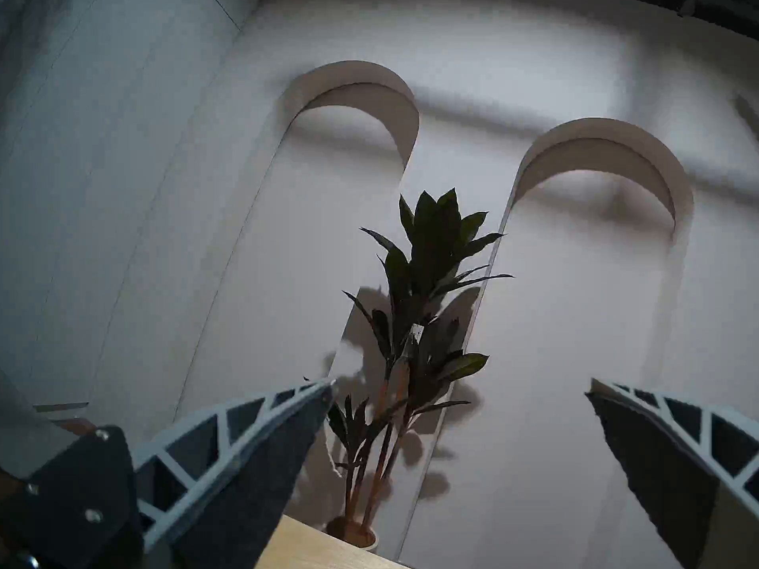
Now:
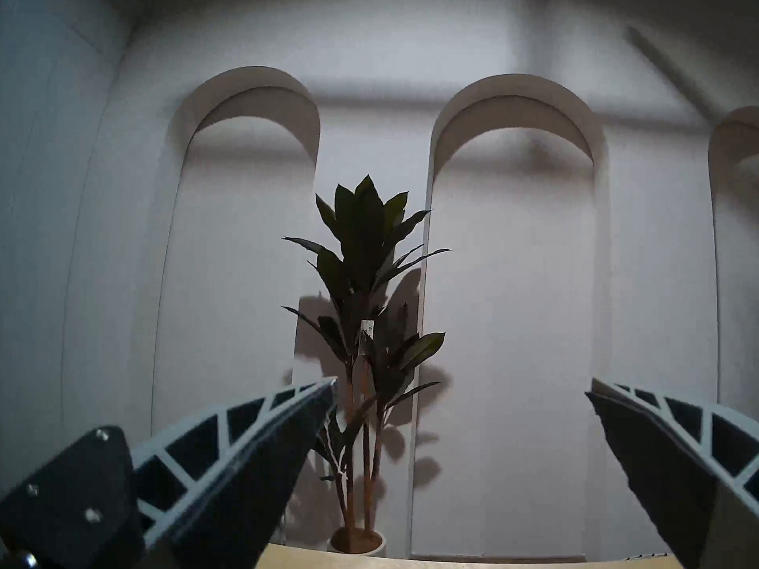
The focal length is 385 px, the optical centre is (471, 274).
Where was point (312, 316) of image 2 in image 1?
[368, 307]
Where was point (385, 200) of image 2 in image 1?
[464, 215]
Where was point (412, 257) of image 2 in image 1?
[474, 276]
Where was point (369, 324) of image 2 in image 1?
[419, 329]
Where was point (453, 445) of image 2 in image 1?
[468, 467]
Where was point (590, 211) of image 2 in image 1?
[661, 269]
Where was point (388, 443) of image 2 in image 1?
[406, 448]
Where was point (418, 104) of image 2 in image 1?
[514, 130]
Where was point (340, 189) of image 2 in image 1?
[425, 196]
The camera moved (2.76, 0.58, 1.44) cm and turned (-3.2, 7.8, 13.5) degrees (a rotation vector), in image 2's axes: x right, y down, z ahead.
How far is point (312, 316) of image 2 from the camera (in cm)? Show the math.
Match in image 1: (368, 307)
Lens distortion: small
Without the rotation = (368, 307) rotated by (3.2, -7.8, -13.5) degrees = (319, 317)
Disparity in x = 319 - 312 = 7 px, too small to triangulate
Depth by eye ≈ 154.3 cm
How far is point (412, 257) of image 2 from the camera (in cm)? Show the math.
Match in image 1: (474, 276)
Lens distortion: small
Without the rotation = (474, 276) rotated by (3.2, -7.8, -13.5) degrees = (420, 260)
Disparity in x = 420 - 412 = 8 px, too small to triangulate
Depth by eye ≈ 159.6 cm
